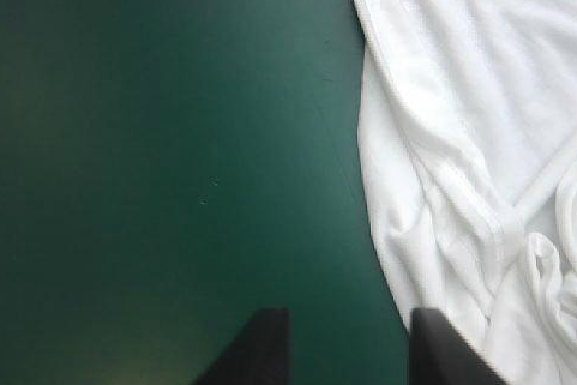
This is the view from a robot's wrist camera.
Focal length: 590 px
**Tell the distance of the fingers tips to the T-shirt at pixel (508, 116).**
about 24.9 cm

